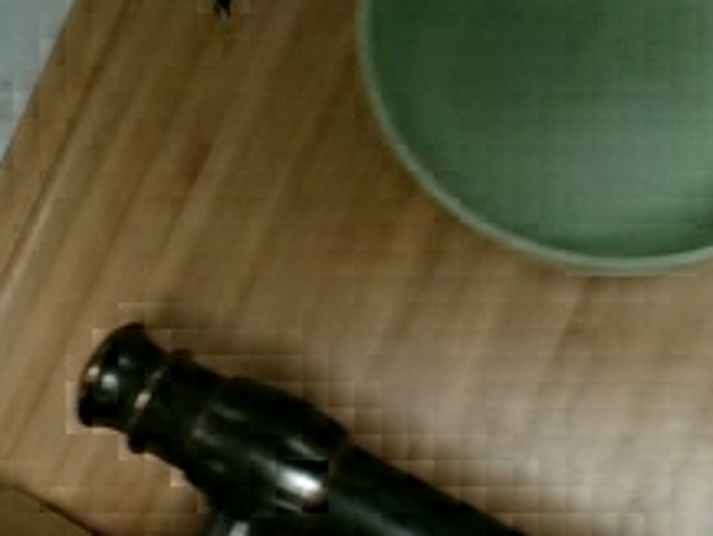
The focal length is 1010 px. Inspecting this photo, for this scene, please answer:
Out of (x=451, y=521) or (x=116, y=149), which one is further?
(x=116, y=149)

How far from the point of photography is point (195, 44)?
11.66 inches

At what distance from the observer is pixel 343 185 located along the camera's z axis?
28.6cm

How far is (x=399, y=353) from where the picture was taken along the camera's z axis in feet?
0.91

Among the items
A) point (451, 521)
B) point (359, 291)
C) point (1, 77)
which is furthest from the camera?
point (1, 77)

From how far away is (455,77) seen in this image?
279 mm

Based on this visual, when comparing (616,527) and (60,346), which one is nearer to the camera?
(616,527)

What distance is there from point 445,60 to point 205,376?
0.385 feet

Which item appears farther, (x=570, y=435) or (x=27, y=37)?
(x=27, y=37)

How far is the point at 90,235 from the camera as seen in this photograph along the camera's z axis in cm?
29.5

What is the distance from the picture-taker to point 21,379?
29.3 cm

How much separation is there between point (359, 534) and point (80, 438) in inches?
4.59

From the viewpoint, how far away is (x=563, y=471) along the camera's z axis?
26.7 cm

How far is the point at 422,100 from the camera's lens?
271 mm

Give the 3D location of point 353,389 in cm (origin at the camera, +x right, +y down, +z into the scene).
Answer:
(-0.1, 3.3, 27.8)

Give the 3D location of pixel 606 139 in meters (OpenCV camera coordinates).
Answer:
(0.066, -0.034, 0.273)

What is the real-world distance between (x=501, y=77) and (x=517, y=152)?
0.02m

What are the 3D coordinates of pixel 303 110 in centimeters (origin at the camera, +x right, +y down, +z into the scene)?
(-1.5, -4.5, 29.0)

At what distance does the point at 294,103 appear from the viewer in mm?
291

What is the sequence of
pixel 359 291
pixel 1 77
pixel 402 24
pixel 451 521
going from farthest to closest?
pixel 1 77, pixel 359 291, pixel 402 24, pixel 451 521

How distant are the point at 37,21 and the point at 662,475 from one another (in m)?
0.23

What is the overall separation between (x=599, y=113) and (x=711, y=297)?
2.17 inches
